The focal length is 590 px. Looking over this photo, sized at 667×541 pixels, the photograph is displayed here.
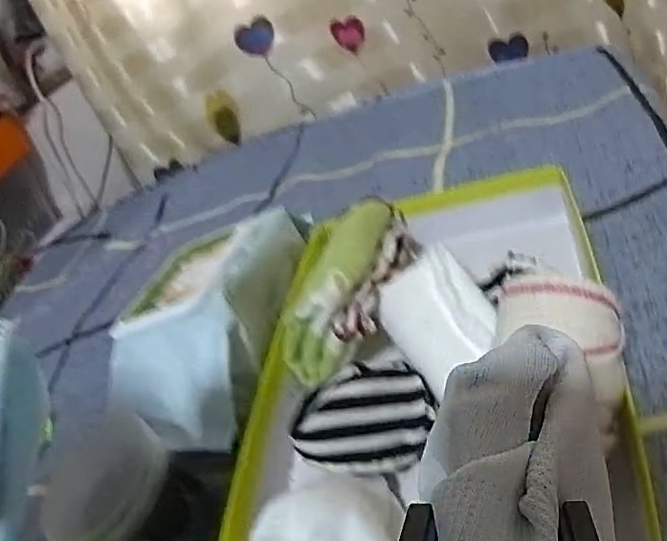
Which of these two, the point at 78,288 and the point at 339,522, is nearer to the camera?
the point at 339,522

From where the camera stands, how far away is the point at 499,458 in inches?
4.22

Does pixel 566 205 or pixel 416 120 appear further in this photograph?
pixel 416 120

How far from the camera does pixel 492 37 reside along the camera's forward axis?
0.63m

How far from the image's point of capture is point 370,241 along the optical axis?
30.8cm

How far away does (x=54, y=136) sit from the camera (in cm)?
89.2

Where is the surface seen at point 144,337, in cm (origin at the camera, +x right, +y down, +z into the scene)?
(-9.4, 3.0, 28.1)

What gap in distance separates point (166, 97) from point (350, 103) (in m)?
0.25

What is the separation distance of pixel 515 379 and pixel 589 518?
0.04 metres

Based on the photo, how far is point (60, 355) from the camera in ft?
1.60

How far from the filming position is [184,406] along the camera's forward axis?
10.49 inches

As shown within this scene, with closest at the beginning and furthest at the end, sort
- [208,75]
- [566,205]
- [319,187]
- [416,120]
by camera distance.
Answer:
1. [566,205]
2. [319,187]
3. [416,120]
4. [208,75]

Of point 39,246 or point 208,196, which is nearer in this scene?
point 208,196

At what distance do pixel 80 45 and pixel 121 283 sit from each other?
1.152ft

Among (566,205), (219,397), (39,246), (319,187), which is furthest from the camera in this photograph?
(39,246)

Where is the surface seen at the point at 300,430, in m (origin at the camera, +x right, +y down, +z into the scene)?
(-0.013, 0.058, 0.211)

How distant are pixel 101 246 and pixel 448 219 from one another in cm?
47.7

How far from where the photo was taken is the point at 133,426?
9.67 inches

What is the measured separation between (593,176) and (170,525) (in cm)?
31.1

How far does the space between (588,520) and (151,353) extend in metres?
0.23

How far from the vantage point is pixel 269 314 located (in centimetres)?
30.2

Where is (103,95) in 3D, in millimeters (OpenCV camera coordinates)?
(-307, -231, 706)

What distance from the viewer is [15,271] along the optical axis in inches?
31.47
